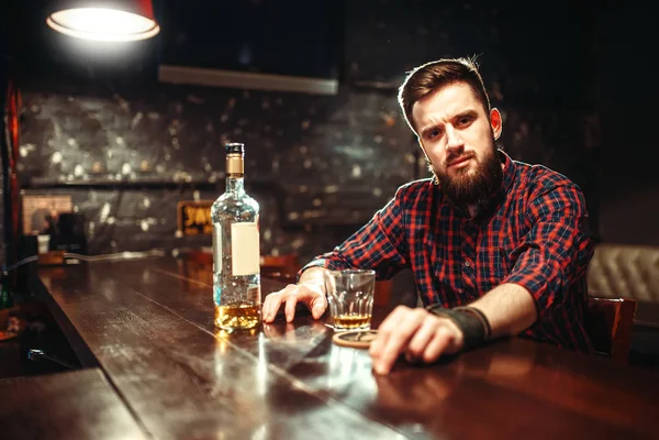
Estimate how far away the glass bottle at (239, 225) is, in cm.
118.3
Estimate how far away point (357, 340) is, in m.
1.045
